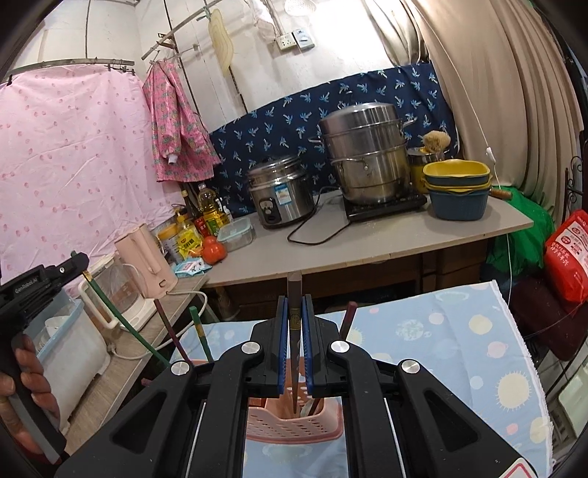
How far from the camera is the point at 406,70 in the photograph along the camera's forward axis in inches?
27.09

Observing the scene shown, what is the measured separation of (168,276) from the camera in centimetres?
68.1

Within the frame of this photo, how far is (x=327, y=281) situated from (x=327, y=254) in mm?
134

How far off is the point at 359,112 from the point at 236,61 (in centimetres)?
85.7

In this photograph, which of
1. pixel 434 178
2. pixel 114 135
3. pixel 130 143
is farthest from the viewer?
pixel 130 143

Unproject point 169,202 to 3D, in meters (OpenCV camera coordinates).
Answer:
(-0.651, -0.233, 1.030)

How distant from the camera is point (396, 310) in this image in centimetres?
40.2

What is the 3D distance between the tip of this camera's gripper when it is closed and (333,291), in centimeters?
63.7

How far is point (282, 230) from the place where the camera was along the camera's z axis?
0.900 metres

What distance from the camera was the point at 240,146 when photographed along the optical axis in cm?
104.5

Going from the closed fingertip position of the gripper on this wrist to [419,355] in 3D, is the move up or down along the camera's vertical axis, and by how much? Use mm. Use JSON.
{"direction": "down", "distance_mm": 138}

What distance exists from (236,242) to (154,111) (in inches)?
32.03

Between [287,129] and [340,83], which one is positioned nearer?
[340,83]

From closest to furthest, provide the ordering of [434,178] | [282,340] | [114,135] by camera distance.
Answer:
[282,340]
[434,178]
[114,135]

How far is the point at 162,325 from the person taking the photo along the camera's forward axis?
507mm

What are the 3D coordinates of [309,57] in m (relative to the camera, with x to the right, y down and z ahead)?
(0.072, -0.946, 0.846)

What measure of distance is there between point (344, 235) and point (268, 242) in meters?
0.290

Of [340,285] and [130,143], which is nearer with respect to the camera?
[340,285]

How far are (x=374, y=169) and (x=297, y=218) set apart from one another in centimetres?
36.9

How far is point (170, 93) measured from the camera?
32.00 inches

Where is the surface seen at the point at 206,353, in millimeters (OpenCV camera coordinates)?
(-109, 130, 243)

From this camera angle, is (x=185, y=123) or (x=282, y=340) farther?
(x=185, y=123)

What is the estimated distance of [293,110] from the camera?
90.8 centimetres

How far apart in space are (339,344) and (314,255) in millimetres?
572

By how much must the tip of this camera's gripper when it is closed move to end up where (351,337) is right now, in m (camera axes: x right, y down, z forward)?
(0.102, 0.129, 0.257)

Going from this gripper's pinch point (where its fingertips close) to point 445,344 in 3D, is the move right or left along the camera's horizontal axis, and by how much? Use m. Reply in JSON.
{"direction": "right", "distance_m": 0.246}

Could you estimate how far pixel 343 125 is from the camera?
1.989ft
